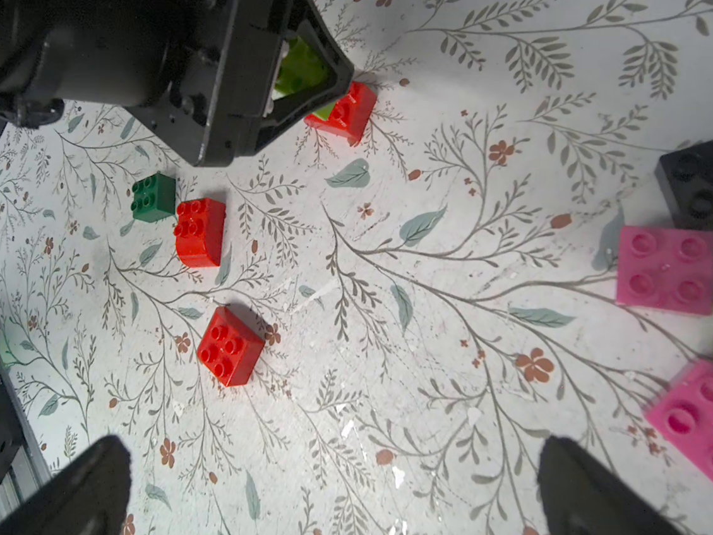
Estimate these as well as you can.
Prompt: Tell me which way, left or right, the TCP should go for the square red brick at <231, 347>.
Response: left

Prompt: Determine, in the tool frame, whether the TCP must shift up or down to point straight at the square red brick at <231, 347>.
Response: down

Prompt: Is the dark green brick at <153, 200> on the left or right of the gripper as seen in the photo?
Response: left

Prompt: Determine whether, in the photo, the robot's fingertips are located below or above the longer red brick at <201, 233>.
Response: Below

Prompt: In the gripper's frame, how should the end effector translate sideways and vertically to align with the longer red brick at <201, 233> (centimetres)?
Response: left by 10.5, then down by 6.3

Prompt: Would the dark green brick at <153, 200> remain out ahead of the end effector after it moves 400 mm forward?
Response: No

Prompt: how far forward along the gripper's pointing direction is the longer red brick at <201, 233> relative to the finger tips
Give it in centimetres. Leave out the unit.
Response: 21.8

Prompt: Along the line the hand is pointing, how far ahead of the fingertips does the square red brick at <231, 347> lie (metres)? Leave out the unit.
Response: 0.152

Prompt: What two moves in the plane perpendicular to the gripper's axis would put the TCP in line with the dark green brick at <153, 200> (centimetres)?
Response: left by 15.8, then down by 5.8

